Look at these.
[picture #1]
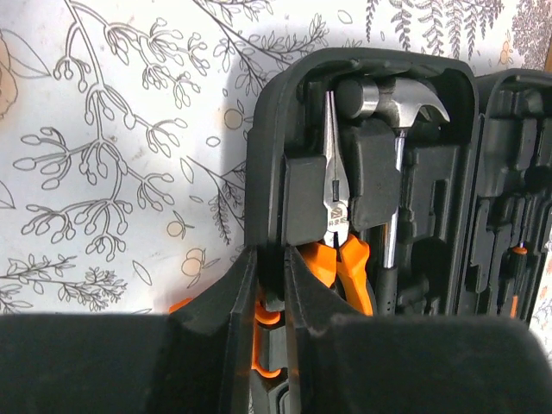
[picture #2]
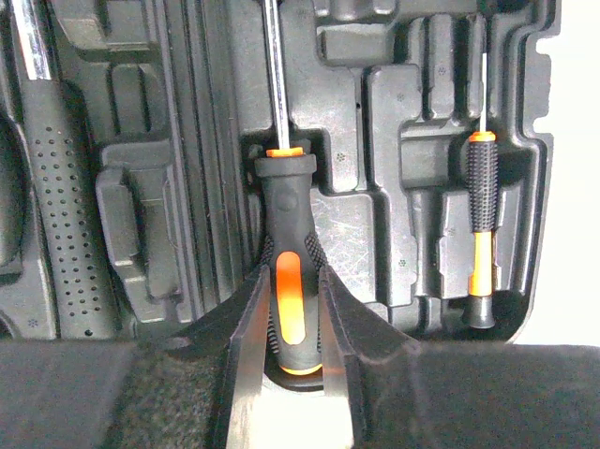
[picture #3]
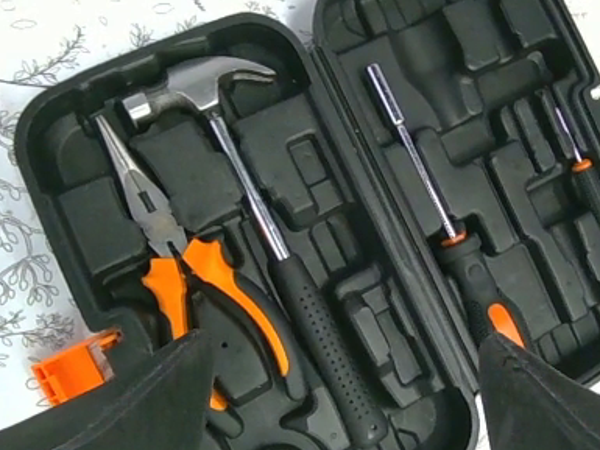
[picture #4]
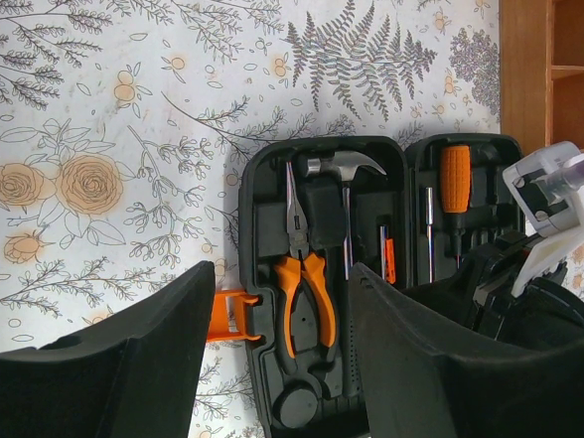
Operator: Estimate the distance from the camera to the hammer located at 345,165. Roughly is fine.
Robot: About 30 centimeters.
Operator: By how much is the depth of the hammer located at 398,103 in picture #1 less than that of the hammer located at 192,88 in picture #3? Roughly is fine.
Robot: 14 centimeters.
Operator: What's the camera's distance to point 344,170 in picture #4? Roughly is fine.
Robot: About 30 centimeters.
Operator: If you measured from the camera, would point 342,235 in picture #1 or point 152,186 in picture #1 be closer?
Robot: Point 152,186 in picture #1.
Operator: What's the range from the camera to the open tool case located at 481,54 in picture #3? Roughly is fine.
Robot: About 33 centimeters.
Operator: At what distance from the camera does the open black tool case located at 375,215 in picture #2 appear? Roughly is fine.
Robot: About 16 centimeters.
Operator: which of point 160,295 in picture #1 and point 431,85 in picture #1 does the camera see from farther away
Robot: Point 431,85 in picture #1.
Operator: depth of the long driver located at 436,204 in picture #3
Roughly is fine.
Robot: About 32 centimeters.
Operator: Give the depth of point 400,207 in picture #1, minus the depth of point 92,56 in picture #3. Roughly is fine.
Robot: -12 centimeters.
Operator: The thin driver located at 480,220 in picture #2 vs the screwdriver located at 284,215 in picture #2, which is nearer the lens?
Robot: The screwdriver.
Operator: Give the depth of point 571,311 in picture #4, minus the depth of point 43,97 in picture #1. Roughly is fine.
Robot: 9 centimeters.
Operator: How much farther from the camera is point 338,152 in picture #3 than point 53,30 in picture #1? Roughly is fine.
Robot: 19 centimeters.
